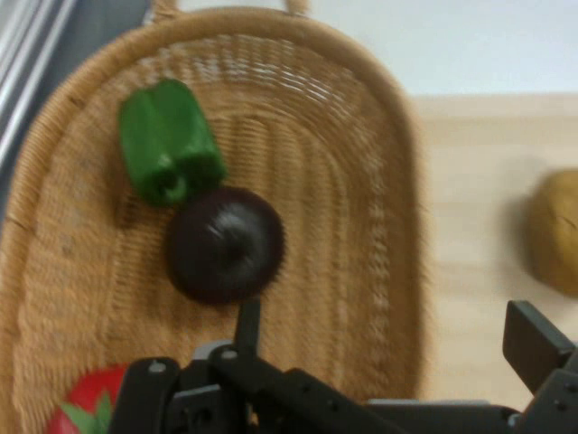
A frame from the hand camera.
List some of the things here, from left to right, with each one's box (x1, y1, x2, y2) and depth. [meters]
1. wicker basket: [0, 2, 426, 434], 0.427 m
2. red tomato: [47, 366, 126, 434], 0.336 m
3. green bell pepper: [119, 80, 227, 206], 0.357 m
4. brown potato: [527, 170, 578, 297], 0.351 m

